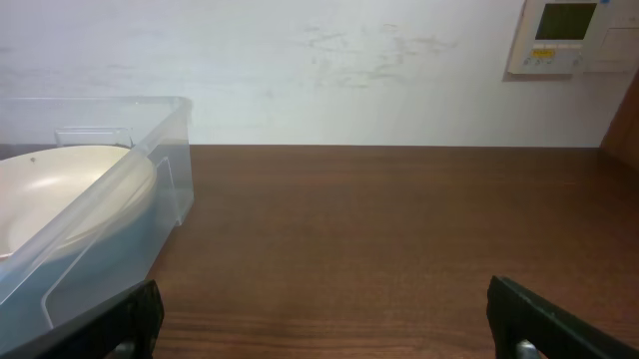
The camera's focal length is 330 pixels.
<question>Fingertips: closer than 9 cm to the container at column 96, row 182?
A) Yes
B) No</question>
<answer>B</answer>
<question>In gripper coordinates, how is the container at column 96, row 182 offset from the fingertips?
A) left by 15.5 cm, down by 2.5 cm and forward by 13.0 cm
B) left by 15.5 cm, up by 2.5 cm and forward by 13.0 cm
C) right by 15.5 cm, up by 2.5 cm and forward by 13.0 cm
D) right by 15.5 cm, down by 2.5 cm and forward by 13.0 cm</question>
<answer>A</answer>
